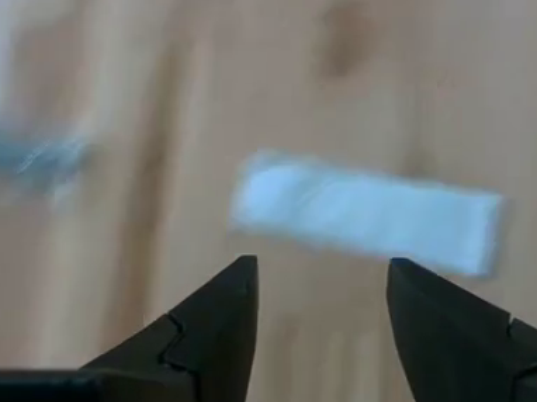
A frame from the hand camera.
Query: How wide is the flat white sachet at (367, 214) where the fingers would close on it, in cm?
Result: 3.0
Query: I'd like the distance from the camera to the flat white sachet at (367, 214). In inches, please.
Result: 6.6
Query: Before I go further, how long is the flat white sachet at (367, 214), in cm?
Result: 9.6
